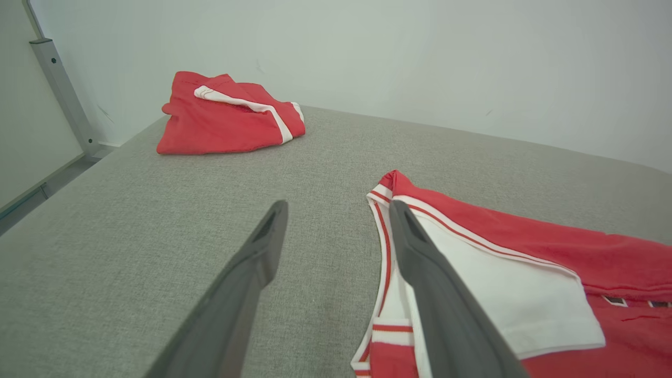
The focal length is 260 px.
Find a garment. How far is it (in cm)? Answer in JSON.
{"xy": [229, 118], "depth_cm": 31.1}
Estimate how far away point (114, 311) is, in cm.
16.6
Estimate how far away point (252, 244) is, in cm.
8.0
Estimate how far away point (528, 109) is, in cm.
61.0
